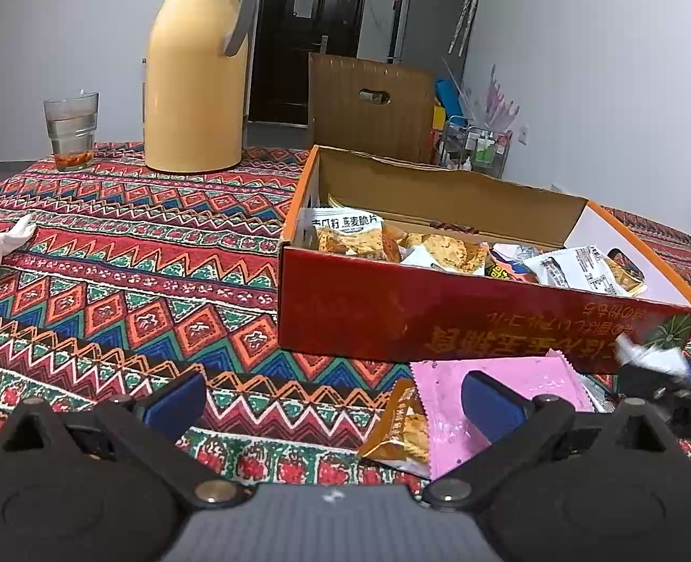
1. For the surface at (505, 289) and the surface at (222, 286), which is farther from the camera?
the surface at (222, 286)
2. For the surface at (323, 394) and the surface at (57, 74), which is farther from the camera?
the surface at (57, 74)
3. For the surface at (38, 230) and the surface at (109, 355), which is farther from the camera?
the surface at (38, 230)
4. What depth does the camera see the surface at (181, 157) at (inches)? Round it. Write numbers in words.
eighteen inches
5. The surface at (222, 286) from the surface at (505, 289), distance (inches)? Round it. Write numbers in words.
seven inches
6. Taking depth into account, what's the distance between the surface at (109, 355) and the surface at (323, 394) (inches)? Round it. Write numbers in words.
five inches
